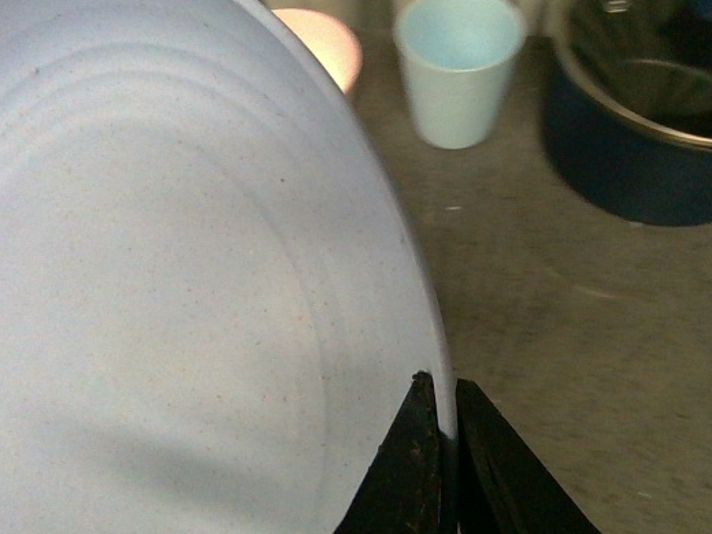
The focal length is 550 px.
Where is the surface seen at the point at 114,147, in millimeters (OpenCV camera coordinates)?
(-63, -31, 145)

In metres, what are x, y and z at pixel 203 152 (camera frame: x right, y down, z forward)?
(-0.036, -0.027, 0.132)

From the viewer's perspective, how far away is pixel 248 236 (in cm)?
12.6

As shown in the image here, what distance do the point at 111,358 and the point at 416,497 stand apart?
0.104m

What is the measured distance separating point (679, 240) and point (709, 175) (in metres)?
0.060

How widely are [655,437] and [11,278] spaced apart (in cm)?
30.4

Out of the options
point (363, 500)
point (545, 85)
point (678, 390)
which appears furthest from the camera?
point (545, 85)

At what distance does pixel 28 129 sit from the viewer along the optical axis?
0.514 feet

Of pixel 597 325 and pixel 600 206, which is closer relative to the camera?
pixel 597 325

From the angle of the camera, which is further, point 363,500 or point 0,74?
point 0,74

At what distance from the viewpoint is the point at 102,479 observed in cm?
14.8

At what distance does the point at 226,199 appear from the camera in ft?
0.424

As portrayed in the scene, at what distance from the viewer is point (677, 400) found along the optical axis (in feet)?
0.963

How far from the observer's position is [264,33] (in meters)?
0.101

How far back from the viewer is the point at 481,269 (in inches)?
13.65

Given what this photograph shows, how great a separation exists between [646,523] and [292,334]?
24.7 cm

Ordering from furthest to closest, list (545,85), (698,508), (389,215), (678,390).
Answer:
(545,85) → (678,390) → (698,508) → (389,215)

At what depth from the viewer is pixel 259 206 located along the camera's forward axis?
0.125 metres

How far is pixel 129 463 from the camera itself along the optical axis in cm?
14.3

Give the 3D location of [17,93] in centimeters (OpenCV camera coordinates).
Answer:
(-9.4, -4.8, 15.6)

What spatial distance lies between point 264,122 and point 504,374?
23.8cm

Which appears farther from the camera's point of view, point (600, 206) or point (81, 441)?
point (600, 206)

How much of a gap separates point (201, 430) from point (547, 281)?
0.260 m
